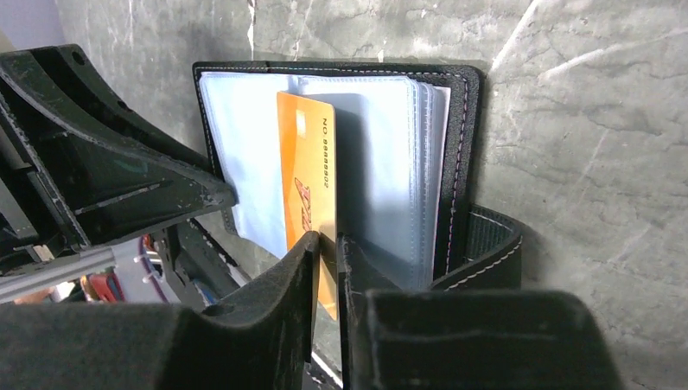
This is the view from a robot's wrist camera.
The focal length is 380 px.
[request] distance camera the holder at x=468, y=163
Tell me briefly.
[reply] The camera is 11.0 cm from the holder at x=468, y=163.
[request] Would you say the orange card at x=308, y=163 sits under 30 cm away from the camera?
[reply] Yes
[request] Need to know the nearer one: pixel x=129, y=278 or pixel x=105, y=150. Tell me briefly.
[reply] pixel x=105, y=150
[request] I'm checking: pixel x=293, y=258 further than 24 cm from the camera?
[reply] No
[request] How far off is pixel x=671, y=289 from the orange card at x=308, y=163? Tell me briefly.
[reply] 11.5 cm or so.
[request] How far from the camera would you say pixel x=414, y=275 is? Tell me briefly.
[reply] Approximately 13.1 cm.
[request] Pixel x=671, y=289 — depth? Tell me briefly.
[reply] The depth is 8.6 cm.
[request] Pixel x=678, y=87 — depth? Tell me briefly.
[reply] About 7.6 cm.
